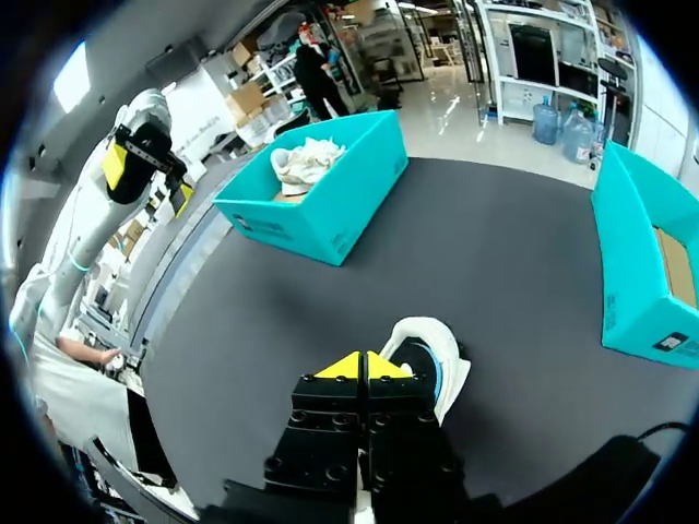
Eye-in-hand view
**the camera and point column 454, row 189 less than 0.3 meters apart? Return a boolean.**
False

**Which of point column 190, row 133 and point column 481, row 137 is the camera farther from?**
Probably point column 190, row 133.

**point column 383, row 197 vs point column 282, row 96, which is further away**
It would be point column 282, row 96.

**Work out whether point column 506, row 130 or point column 482, row 194 is the more distant one.**
Point column 506, row 130, I'd say.

